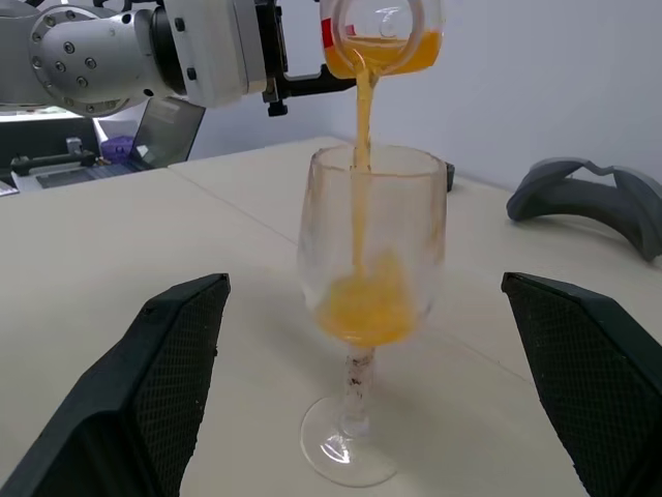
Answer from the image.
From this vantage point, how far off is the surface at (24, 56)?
From the lens, the surface at (24, 56) is about 8.7 inches away.
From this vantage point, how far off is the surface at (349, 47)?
From the lens, the surface at (349, 47) is about 6.6 inches away.
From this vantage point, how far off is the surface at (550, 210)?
From the lens, the surface at (550, 210) is about 20.9 inches away.
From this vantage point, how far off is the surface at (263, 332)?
From the lens, the surface at (263, 332) is about 13.2 inches away.
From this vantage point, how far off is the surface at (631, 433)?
From the lens, the surface at (631, 433) is about 2.4 inches away.
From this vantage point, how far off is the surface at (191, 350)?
From the lens, the surface at (191, 350) is about 3.1 inches away.
